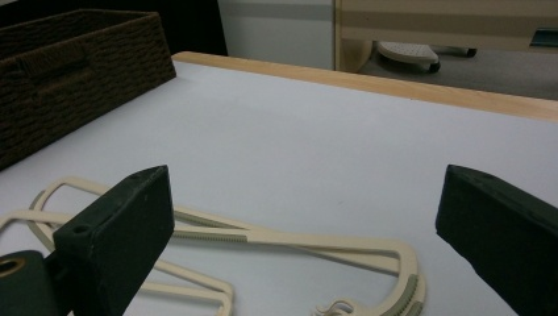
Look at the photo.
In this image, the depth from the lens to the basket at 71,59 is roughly 409 mm.
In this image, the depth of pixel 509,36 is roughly 1105 mm.
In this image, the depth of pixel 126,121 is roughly 451 mm.
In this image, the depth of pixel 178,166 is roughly 349 mm.
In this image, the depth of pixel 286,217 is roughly 270 mm.
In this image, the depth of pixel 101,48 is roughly 439 mm.
